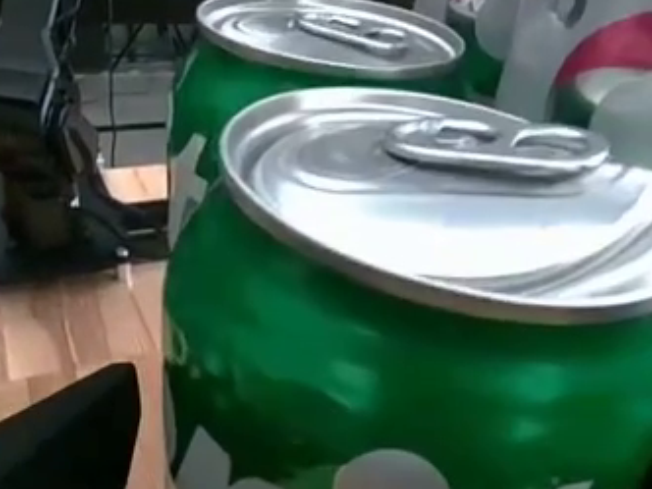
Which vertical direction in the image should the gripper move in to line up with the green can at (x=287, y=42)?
up

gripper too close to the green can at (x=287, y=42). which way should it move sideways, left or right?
right

